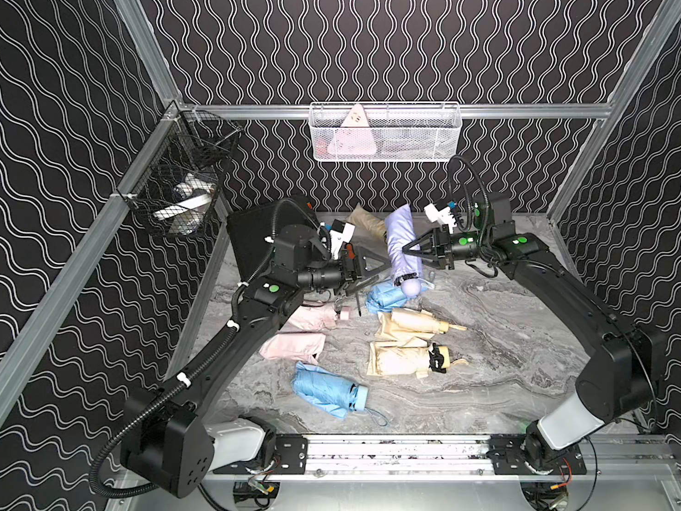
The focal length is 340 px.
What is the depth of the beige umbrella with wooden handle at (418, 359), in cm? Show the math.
Real size ≈ 9.3 cm
Edge pixels: (418, 340), (418, 378)
Size in pixels = 378 - 340 = 38 px
Distance from the camera = focal length · real size / size in pixels = 340 · 9.3 / 38 = 83.2 cm
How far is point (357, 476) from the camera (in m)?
0.75
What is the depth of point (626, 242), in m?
0.91
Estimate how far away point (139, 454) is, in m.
0.42
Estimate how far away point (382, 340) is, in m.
0.93
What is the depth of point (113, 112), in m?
0.73
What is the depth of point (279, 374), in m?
0.88
